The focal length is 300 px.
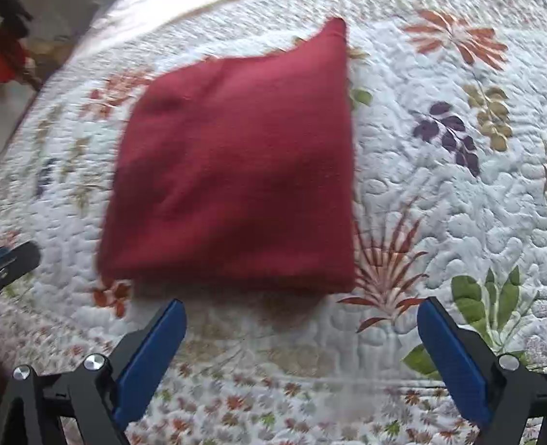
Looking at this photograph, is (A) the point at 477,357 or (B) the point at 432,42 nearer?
(A) the point at 477,357

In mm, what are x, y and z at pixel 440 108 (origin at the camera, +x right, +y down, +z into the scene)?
(167, -117, 252)

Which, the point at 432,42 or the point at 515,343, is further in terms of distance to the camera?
the point at 432,42

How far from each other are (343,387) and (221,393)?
99 mm

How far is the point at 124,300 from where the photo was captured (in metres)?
0.270

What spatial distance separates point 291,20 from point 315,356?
48.3cm

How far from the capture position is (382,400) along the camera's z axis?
0.586ft

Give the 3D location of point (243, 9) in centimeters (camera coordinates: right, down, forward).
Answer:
(-7.1, -42.2, 48.2)

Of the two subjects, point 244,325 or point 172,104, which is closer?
point 244,325

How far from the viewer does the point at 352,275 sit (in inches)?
7.45

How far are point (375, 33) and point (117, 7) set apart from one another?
102.1cm

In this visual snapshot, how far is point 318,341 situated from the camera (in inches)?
8.36

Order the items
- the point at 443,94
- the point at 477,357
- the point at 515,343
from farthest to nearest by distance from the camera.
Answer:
the point at 443,94
the point at 515,343
the point at 477,357

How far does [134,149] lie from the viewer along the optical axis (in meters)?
0.258

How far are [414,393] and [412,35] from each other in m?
0.414

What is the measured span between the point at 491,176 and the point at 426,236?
9.2 cm

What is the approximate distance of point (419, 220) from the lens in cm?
22.1

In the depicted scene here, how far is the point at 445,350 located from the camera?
88 mm

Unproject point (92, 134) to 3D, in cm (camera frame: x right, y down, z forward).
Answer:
(-30.6, -14.4, 41.7)

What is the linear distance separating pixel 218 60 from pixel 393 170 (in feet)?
0.754

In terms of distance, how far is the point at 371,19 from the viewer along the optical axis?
1.186ft

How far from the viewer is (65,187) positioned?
14.67 inches

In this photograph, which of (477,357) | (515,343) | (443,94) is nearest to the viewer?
(477,357)
